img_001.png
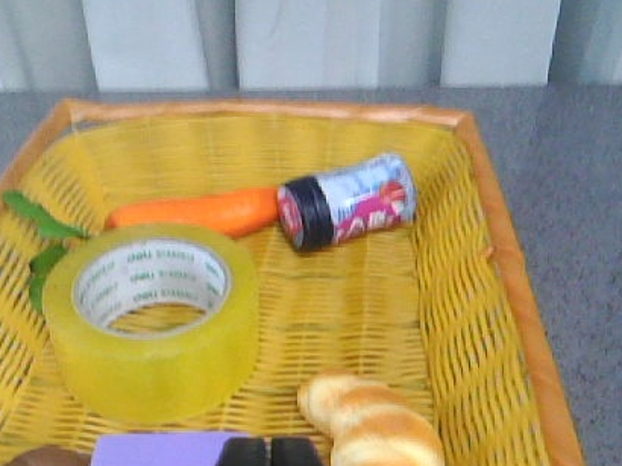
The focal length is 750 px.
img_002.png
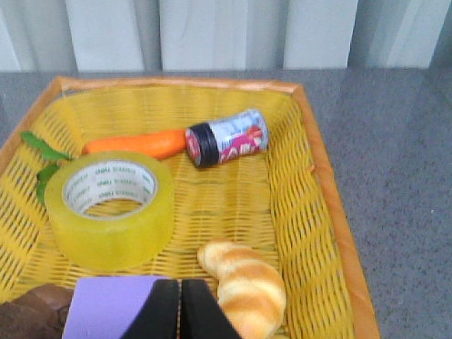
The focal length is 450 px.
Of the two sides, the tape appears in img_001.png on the left.
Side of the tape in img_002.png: left.
